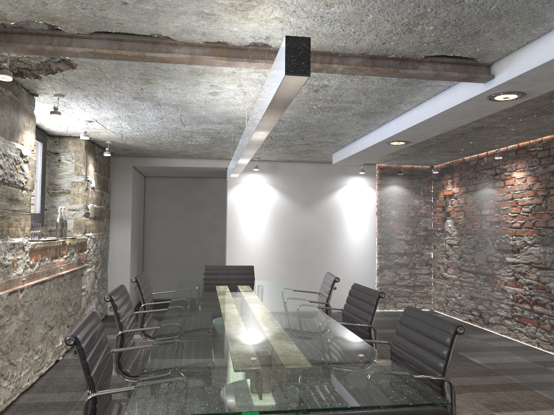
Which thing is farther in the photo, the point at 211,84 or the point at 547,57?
the point at 211,84

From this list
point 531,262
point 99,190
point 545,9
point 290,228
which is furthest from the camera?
point 290,228

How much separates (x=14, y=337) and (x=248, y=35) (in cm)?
249

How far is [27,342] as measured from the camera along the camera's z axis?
3.45 meters

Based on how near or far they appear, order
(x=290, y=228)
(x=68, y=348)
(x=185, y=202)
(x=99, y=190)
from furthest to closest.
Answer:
(x=185, y=202) → (x=290, y=228) → (x=99, y=190) → (x=68, y=348)

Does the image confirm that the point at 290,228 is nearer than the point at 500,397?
No

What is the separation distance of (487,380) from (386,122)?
230cm

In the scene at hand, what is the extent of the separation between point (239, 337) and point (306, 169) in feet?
16.2

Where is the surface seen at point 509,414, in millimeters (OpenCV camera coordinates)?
(1523, 1353, 3137)

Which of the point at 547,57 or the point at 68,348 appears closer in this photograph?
the point at 547,57

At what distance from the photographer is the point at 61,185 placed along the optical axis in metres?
5.10

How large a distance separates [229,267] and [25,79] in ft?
7.58

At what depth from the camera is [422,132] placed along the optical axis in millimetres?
3996

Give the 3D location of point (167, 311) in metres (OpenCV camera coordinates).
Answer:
(-0.63, 0.60, 2.77)

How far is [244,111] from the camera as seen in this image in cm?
391

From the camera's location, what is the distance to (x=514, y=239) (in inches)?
154

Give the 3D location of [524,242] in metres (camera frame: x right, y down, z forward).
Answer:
(1.95, 0.28, 3.79)

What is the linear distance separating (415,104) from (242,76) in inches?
55.9

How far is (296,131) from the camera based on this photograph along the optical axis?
4.70m

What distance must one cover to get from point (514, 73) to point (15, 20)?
8.18 feet

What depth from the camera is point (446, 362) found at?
1.82m

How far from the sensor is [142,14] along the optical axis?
2152 millimetres

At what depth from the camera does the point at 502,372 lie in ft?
13.2
